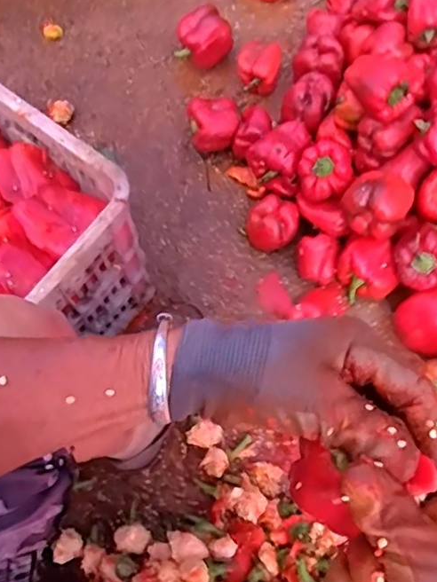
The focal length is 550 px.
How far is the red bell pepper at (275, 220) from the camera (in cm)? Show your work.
Edges: (272, 193), (272, 252)
Actual size ≈ 9.1 cm
Size in pixels = 252 - 193 = 59 px
Depth = focal length · actual size / size in pixels = 550 · 9.1 / 59 = 84.8 cm
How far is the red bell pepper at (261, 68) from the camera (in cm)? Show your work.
Edges: (259, 40), (259, 95)
Actual size ≈ 9.4 cm
Size in pixels = 95 - 40 = 55 px
Depth = focal length · actual size / size in pixels = 550 · 9.4 / 55 = 94.0 cm
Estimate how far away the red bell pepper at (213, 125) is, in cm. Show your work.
Edges: (213, 97), (213, 153)
Actual size ≈ 9.2 cm
Size in pixels = 153 - 97 = 56 px
Depth = focal length · actual size / size in pixels = 550 · 9.2 / 56 = 90.4 cm
